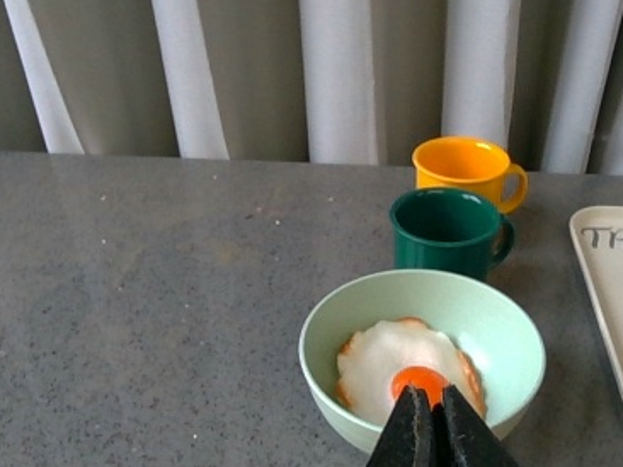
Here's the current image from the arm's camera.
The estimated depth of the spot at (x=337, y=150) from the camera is 65.2cm.
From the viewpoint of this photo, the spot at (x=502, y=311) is 38.1cm away.
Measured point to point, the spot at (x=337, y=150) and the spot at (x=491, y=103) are 14.9cm apart.
